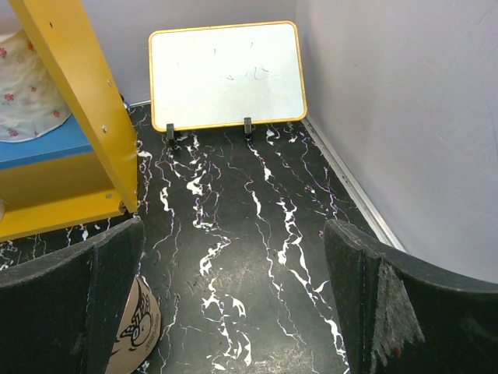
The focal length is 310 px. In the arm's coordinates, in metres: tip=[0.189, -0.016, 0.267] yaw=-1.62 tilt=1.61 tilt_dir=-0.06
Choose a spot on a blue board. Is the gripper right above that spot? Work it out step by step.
Blue board: pixel (64, 142)
Where the gripper would land: (255, 357)
Gap right in the picture ≈ -0.228 m
Gap up in the picture ≈ 0.219 m
Picture right, in the arm's axes = (cos(yaw), sin(yaw)) = (cos(-1.62), sin(-1.62)) = (-0.049, -0.999)
Picture up, in the arm's axes = (-sin(yaw), cos(yaw)) = (0.999, -0.049)
Move = gap right × picture right + gap up × picture up = -0.228 × (-0.049, -0.999) + 0.219 × (0.999, -0.049) = (0.230, 0.217) m
New position = tip + move = (0.189, -0.016) + (0.230, 0.217) = (0.419, 0.201) m
Length of the move = √(0.230² + 0.217²) = 0.316 m
Lined up (within 0.02 m)? 0.316 ≥ 0.02, so no
